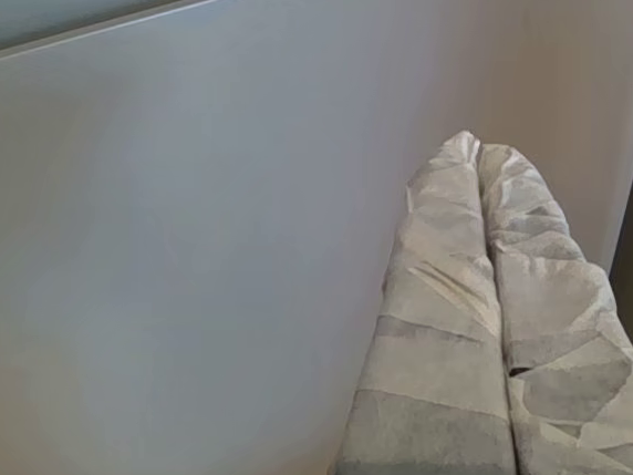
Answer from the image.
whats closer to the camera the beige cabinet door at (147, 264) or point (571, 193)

the beige cabinet door at (147, 264)

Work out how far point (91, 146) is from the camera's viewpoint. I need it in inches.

approximately 9.2 inches

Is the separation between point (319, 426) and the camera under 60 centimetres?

yes

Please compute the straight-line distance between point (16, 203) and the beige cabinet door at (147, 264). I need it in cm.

approximately 5.2 centimetres

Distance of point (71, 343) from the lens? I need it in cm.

approximately 27.4 centimetres

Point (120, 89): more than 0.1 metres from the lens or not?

yes

